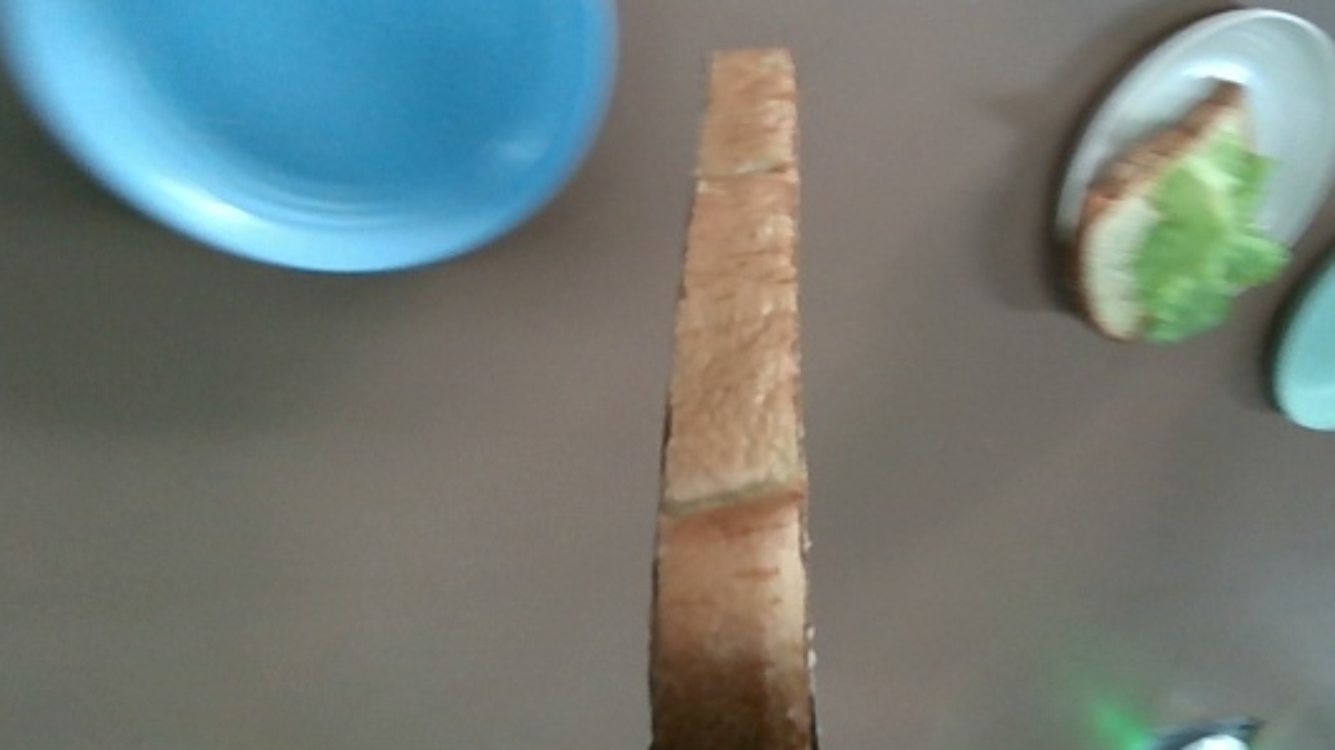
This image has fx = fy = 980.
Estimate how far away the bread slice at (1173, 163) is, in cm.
56.8
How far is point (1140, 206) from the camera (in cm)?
54.5
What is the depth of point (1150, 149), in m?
0.547
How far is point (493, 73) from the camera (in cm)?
40.5
